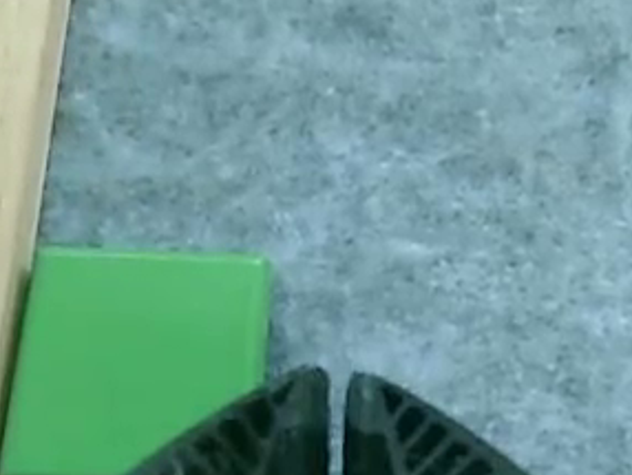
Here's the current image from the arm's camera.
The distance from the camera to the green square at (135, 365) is 148mm.
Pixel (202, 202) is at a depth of 163mm.
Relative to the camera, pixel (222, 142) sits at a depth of 166mm.
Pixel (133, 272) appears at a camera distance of 152mm.
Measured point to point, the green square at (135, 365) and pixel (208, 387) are 11mm apart.
